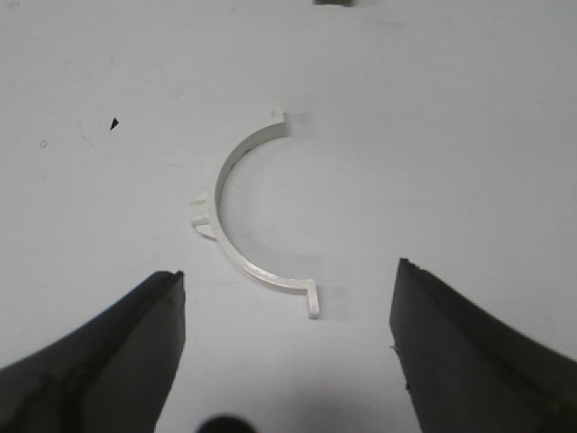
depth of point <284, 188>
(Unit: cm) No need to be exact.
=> around 31 cm
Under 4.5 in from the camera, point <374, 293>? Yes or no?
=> no
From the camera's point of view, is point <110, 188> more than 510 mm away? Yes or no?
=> no
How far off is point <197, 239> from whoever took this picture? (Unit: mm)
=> around 298 mm
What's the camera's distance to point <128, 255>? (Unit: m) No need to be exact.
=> around 0.29 m
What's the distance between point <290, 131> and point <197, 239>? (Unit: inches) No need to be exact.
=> around 4 in
